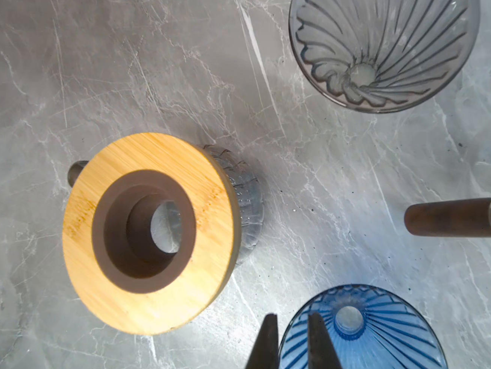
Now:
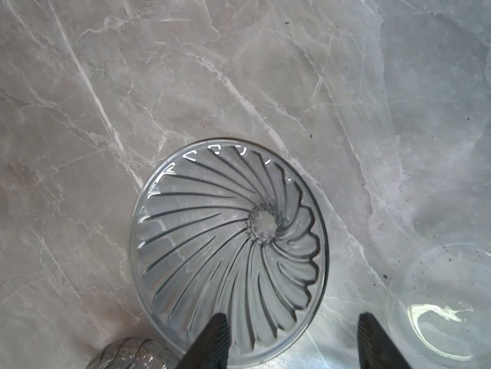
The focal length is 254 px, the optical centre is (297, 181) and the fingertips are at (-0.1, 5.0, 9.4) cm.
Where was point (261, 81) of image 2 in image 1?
out of view
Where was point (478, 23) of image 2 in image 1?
out of view
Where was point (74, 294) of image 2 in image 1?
[155, 108]
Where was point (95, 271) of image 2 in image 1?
[182, 91]
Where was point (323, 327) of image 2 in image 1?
[392, 178]
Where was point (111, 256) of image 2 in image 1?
[202, 81]
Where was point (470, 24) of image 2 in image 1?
out of view
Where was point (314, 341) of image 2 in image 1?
[381, 189]
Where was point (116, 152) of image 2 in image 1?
out of view
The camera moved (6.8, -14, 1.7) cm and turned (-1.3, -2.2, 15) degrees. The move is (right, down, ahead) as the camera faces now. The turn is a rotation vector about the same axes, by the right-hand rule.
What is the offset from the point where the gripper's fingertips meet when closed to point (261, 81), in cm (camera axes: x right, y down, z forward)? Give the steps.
Match in image 1: out of view, so can't triangulate
Depth by eye ≈ 21.5 cm
Right of the camera ≈ -3.1 cm
Down from the camera ≈ -8.0 cm
Offset = (right, down, depth) - fingertips = (-3.1, -8.0, 21.5) - (-0.1, 5.0, 9.4) = (-3.0, -13.0, 12.1) cm
Would the fingertips close on that exact spot? no
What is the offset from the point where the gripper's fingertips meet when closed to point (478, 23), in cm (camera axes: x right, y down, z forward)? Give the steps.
Match in image 1: out of view, so can't triangulate
Depth by eye ≈ 18.6 cm
Right of the camera ≈ 13.3 cm
Down from the camera ≈ -10.9 cm
Offset = (right, down, depth) - fingertips = (13.3, -10.9, 18.6) - (-0.1, 5.0, 9.4) = (13.4, -15.9, 9.2) cm
Would the fingertips close on that exact spot? no
